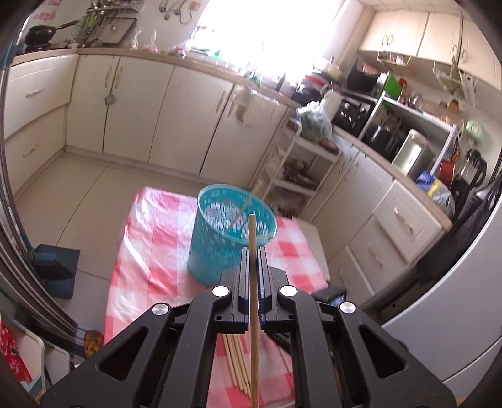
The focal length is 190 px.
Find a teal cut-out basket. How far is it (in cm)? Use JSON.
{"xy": [218, 237], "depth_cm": 25.7}
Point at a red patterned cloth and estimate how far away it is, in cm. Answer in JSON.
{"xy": [150, 272], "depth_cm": 30.5}
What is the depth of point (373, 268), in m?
0.76
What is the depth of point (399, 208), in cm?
68.0
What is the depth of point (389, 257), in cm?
68.7
